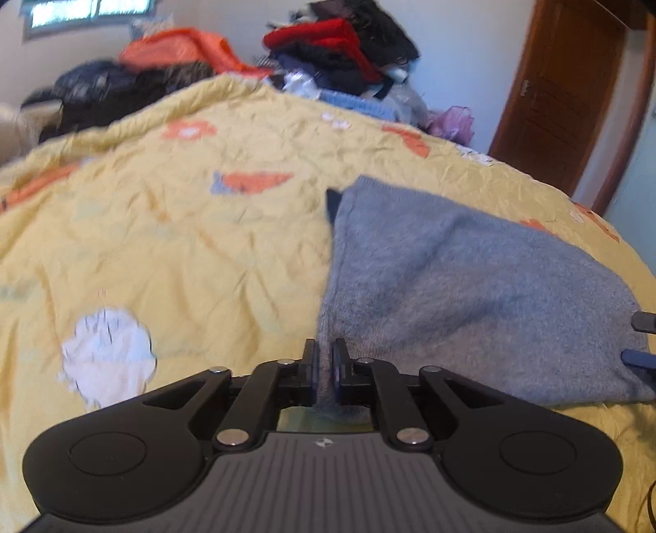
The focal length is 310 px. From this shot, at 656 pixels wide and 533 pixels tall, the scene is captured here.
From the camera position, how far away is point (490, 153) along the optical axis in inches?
79.24

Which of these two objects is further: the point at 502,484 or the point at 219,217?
the point at 219,217

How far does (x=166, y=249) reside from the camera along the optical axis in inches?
8.14

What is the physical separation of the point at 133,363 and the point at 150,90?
627 mm

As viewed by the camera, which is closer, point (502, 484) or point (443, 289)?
point (502, 484)

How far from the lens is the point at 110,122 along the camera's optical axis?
0.401 metres

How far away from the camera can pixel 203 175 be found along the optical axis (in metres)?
0.301

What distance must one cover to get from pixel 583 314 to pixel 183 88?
0.811 meters

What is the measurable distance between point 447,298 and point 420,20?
238.8 cm

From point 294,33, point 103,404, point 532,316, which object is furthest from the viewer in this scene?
point 294,33

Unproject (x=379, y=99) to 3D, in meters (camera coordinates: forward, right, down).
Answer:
(1.615, 0.338, -1.048)

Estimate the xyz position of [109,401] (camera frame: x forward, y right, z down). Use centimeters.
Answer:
(12.1, -11.1, 6.7)

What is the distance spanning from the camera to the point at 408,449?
0.055m

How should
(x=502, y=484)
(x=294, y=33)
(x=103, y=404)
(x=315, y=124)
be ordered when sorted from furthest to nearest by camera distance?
(x=294, y=33)
(x=315, y=124)
(x=103, y=404)
(x=502, y=484)

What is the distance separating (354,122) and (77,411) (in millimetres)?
605

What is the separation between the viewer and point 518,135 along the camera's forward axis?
1853 mm

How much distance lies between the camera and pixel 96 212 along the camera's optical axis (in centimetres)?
22.0

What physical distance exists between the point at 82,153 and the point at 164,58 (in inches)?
22.05

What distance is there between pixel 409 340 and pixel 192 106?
53.7 centimetres

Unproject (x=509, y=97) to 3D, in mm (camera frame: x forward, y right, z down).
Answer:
(1720, 1418, -1328)

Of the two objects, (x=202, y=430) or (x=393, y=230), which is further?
(x=393, y=230)

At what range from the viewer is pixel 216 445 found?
2.20 inches

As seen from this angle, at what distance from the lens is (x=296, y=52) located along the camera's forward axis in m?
1.346
